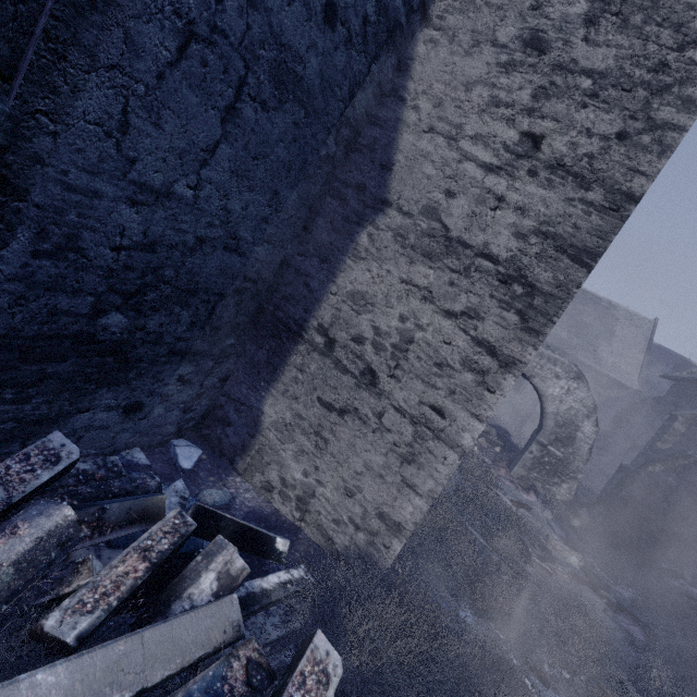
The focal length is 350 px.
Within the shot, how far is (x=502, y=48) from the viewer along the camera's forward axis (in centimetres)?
314

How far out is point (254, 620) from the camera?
2.31m

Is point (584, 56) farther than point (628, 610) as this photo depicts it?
No

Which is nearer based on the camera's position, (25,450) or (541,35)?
(25,450)

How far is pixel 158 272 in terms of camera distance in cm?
244

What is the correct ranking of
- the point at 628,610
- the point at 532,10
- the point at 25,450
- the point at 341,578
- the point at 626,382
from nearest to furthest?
the point at 25,450
the point at 341,578
the point at 532,10
the point at 628,610
the point at 626,382

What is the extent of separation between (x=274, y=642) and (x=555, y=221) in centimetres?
378

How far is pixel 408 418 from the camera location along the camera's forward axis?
3.30 metres

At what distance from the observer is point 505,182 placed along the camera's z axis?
3102 mm

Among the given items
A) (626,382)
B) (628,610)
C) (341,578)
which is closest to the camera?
(341,578)

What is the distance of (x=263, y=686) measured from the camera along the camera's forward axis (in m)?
1.73

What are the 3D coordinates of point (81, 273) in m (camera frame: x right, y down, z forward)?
(-1.55, -0.43, 2.02)

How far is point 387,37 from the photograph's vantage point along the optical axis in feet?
10.1

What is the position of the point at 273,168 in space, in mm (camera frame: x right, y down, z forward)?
(-601, -1452, 2807)

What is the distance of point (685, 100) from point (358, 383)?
3489 mm

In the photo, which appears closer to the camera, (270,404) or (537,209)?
(537,209)

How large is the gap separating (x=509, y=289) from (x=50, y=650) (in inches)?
142

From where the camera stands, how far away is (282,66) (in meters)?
2.38

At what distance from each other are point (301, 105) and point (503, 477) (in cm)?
1069

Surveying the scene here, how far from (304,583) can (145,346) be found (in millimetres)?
2162

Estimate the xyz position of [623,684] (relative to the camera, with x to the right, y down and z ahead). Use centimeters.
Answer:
(313, 383, 397)

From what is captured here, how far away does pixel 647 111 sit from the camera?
279cm

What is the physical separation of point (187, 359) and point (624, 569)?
9.56 m
